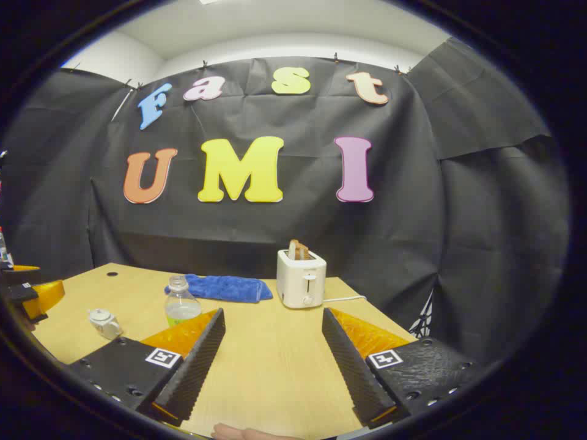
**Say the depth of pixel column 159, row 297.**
48 cm

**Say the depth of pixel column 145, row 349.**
5 cm

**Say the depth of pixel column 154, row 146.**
77 cm

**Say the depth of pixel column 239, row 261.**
76 cm

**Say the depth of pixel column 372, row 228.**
74 cm

